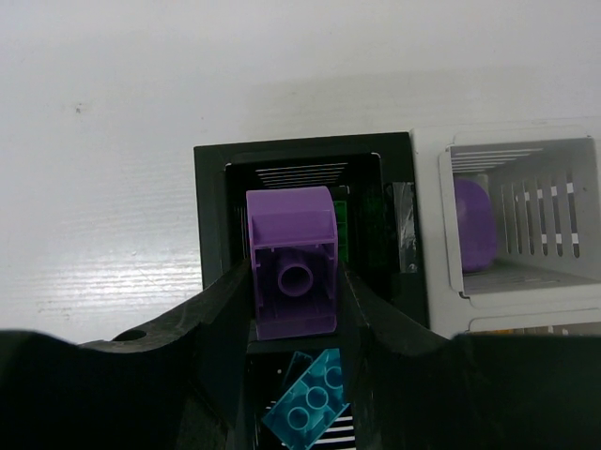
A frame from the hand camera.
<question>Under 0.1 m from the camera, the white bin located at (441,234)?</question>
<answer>no</answer>
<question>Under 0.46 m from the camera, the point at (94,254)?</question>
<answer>yes</answer>
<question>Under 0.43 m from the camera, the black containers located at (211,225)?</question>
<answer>yes</answer>
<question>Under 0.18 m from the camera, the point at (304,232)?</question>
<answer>yes</answer>
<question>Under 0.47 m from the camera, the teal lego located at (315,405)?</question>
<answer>yes</answer>
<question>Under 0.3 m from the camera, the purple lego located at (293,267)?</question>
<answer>yes</answer>
